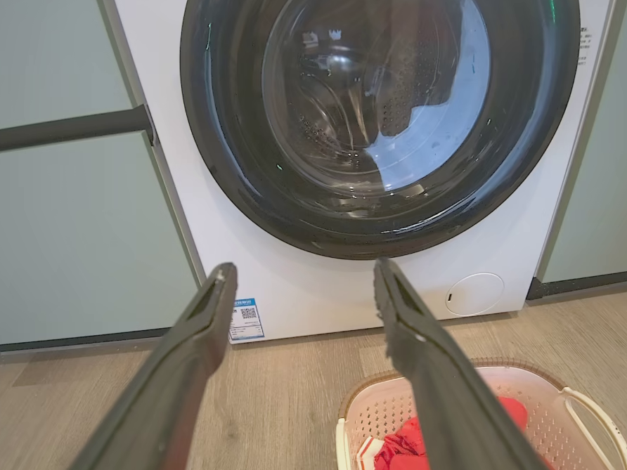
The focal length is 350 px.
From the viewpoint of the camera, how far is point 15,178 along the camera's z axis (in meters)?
0.49

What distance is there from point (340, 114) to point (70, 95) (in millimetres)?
356

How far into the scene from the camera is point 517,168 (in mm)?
477

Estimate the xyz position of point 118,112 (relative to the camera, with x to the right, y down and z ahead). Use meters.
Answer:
(-0.259, -0.164, 0.450)

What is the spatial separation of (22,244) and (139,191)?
0.784ft

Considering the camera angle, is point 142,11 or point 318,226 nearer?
point 142,11

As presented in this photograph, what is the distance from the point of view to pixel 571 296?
0.76m

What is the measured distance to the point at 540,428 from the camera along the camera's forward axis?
0.45 meters

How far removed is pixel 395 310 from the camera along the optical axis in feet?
0.27

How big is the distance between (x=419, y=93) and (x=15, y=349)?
98.4 cm

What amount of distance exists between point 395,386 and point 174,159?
440mm

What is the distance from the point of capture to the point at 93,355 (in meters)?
0.77

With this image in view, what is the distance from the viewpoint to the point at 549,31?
387mm

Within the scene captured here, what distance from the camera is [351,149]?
1.674 feet

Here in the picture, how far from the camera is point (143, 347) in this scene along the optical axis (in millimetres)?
771

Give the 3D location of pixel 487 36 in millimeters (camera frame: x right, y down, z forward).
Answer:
(214, -244, 411)

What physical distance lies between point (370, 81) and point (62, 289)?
636mm

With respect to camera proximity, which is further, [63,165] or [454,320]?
[454,320]

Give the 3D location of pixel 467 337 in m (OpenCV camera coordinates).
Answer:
(0.309, 0.206, 0.693)

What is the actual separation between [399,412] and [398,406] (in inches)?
0.55

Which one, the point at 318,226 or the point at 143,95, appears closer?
the point at 143,95

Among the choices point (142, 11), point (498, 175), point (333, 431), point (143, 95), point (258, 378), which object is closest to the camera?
point (142, 11)

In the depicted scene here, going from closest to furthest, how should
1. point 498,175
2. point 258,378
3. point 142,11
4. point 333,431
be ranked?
point 142,11
point 498,175
point 333,431
point 258,378
